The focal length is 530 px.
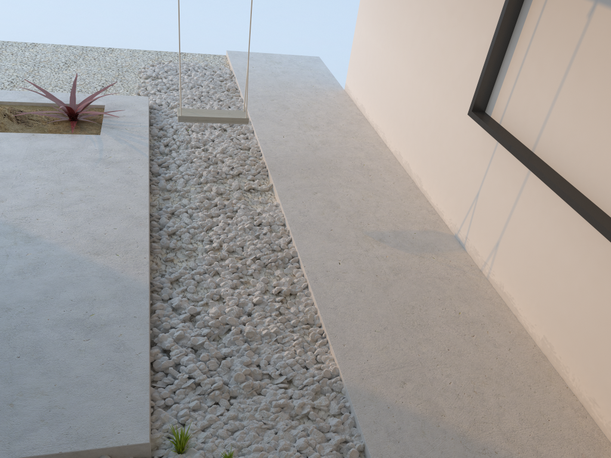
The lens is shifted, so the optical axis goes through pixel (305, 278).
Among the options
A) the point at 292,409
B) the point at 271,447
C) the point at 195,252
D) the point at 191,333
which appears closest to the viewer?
the point at 271,447

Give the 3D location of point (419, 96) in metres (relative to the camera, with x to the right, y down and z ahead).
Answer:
(0.83, -1.32, 3.81)

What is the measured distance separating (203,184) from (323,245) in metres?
1.04

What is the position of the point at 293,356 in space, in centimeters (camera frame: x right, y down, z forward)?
(-5, 36, 246)

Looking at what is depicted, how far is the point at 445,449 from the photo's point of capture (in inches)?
84.2

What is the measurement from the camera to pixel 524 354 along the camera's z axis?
264 cm

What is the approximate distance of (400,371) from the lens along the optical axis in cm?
244

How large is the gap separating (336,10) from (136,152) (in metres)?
9.31

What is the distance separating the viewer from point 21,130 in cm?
371

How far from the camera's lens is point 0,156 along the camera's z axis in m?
3.35

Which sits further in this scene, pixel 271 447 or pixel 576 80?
pixel 576 80

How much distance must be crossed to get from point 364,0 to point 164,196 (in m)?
2.78

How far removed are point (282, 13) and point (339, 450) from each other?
10289mm

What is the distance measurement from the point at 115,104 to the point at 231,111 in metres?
1.23

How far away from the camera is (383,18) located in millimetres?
4357

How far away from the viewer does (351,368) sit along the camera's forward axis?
2417mm

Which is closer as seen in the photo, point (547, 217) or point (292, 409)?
point (292, 409)

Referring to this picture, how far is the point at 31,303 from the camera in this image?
7.84ft

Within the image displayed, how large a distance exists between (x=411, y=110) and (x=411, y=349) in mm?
2143

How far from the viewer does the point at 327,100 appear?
5061mm

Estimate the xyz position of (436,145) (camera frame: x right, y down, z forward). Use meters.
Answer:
(0.90, -0.91, 3.61)

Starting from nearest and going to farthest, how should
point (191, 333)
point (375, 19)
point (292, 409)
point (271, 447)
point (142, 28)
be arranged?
point (271, 447)
point (292, 409)
point (191, 333)
point (375, 19)
point (142, 28)

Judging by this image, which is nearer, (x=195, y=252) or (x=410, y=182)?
(x=195, y=252)
